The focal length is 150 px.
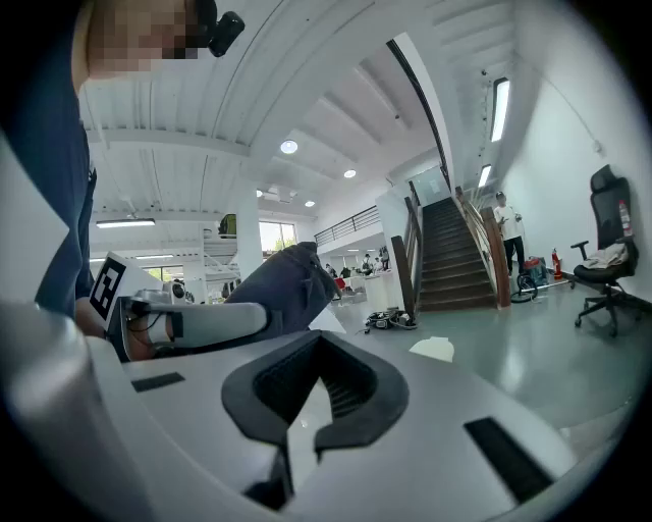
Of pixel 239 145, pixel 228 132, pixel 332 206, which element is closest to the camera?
pixel 228 132

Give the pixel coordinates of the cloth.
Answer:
[290, 288]

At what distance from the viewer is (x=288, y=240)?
8724mm

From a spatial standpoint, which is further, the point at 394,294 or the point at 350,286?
the point at 350,286

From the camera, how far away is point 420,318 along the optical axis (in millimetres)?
1977

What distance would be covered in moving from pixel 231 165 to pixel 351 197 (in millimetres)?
6550

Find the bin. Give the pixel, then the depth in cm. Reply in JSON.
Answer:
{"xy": [434, 348], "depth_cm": 66.7}

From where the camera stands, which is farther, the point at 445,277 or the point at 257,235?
the point at 445,277

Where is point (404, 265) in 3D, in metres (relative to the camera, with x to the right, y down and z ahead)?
(1.254, 0.133, 2.282)

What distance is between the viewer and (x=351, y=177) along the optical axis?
7.25 meters

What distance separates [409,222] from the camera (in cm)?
343.9

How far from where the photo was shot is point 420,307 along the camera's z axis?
2224 millimetres

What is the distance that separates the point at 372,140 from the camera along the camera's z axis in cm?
547.8

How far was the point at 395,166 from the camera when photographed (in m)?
5.70

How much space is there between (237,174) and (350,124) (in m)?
5.17

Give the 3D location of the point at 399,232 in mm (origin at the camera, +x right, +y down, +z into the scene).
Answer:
(1437, -468, 2801)

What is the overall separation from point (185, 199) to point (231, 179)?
1.03 meters

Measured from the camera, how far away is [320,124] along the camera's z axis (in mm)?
4435

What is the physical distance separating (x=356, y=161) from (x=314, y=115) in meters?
3.18
